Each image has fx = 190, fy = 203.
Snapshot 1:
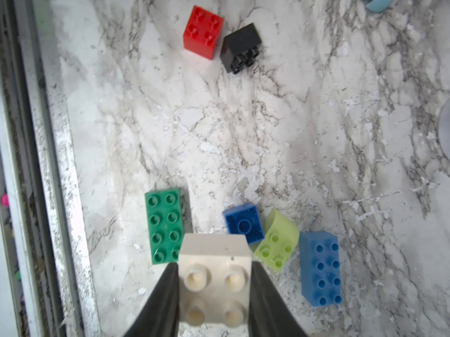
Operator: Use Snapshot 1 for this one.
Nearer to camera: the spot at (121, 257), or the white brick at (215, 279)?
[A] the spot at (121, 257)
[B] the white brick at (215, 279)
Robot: [B]
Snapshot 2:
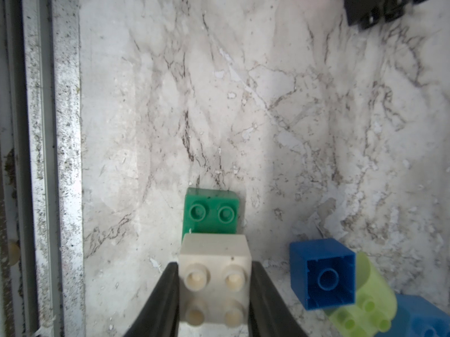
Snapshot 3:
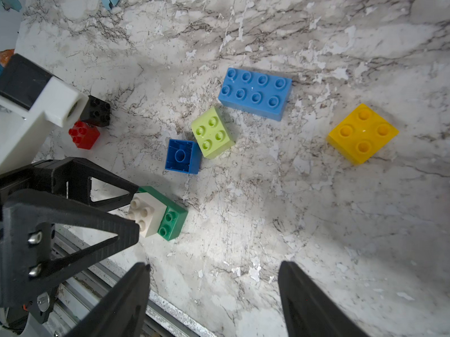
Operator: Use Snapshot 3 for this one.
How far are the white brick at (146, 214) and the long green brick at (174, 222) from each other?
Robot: 1.2 in
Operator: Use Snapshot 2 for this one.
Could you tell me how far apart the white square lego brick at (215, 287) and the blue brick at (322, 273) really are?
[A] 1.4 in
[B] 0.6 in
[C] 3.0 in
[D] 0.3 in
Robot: [C]
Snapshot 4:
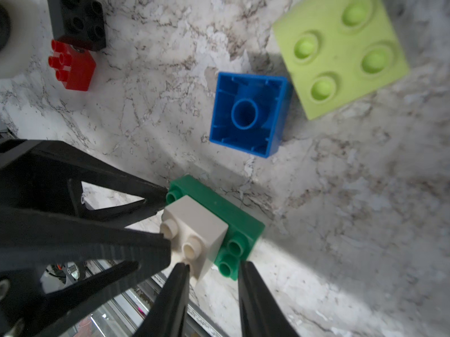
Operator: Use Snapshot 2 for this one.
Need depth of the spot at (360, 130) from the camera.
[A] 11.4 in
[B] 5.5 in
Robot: [B]
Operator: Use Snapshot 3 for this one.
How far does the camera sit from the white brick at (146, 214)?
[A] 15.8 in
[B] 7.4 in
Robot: [B]
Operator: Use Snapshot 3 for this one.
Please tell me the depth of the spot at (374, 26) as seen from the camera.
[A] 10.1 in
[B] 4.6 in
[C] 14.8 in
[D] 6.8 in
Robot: [D]
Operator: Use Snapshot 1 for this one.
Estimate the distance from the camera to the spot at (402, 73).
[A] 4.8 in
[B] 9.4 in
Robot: [B]
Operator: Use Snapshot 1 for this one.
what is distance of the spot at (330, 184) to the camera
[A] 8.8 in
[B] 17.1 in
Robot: [A]
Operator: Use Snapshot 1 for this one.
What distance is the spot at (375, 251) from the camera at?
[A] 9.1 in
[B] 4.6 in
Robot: [A]
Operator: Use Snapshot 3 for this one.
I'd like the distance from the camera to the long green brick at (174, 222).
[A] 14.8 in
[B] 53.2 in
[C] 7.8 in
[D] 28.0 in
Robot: [C]
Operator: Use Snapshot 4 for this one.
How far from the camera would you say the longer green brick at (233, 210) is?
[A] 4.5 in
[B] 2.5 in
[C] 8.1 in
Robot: [A]
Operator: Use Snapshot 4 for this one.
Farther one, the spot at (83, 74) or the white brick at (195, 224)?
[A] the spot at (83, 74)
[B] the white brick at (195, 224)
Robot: [A]
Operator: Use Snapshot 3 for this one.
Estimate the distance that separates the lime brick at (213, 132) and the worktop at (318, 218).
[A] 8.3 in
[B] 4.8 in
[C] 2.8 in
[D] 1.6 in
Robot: [B]
